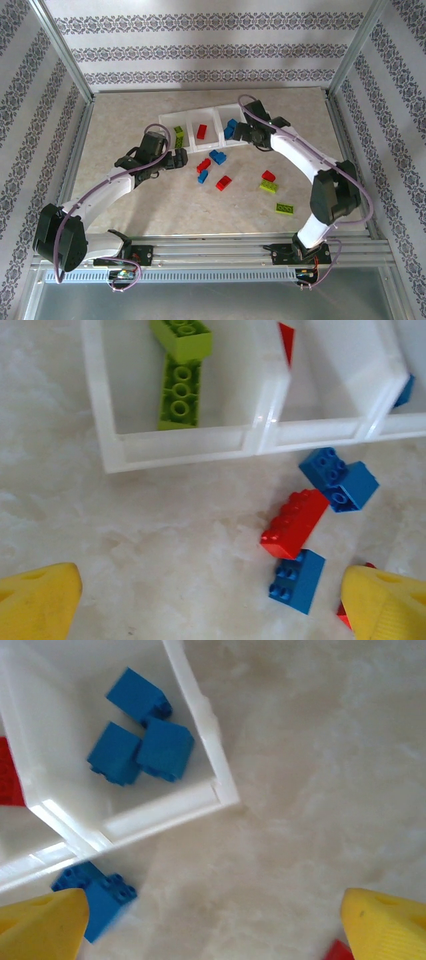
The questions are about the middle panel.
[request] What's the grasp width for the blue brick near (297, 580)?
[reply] 0.034 m
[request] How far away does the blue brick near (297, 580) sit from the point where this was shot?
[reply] 0.209 m
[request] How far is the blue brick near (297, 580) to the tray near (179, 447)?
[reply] 0.140 m
